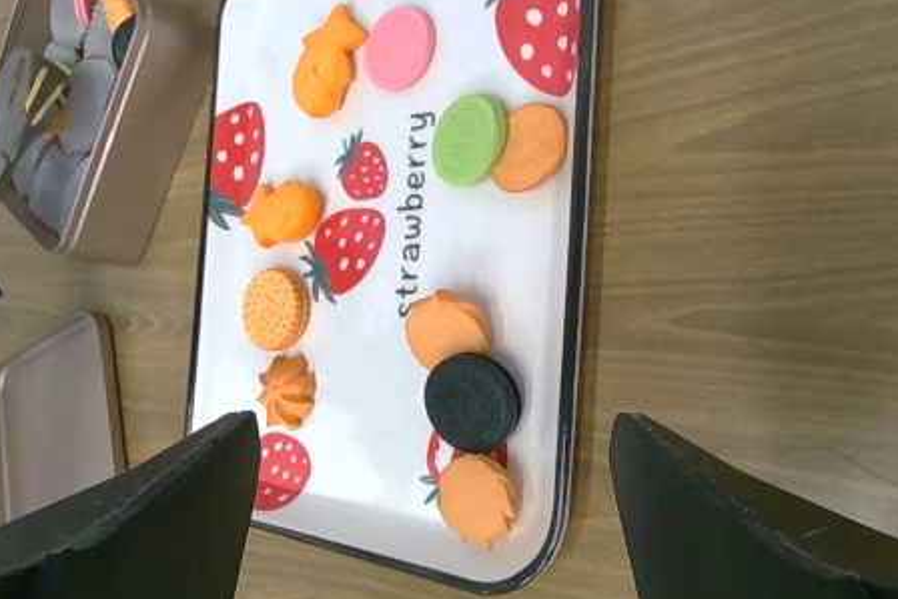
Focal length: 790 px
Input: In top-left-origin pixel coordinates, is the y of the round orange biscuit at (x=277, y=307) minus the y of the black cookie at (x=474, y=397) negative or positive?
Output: Negative.
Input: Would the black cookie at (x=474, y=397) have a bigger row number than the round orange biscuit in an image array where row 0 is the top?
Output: Yes.
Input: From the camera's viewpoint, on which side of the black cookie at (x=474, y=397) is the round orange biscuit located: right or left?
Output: Left.
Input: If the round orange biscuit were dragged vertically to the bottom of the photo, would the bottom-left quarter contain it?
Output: Yes.
